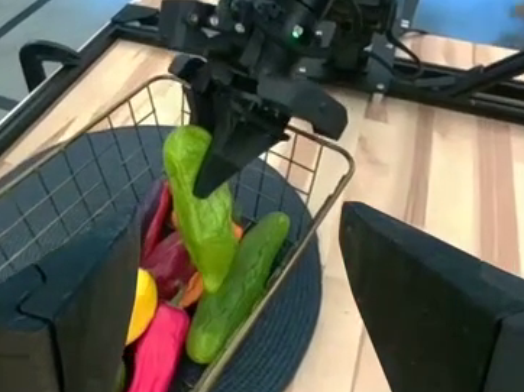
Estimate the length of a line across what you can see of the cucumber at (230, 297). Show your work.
Real size ≈ 15.7 cm
Opposite edges: (190, 358), (286, 215)
Size in pixels = sqrt((286 - 190)^2 + (358 - 215)^2) = 172 px
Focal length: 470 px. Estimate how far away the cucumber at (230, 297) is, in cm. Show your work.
Depth = focal length * real size / size in pixels = 470 * 15.7 / 172 = 42.9 cm
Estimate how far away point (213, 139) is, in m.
0.34
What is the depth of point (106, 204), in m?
0.52
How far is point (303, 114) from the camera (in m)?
0.28
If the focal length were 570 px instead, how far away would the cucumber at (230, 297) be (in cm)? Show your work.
Depth = focal length * real size / size in pixels = 570 * 15.7 / 172 = 52.0 cm
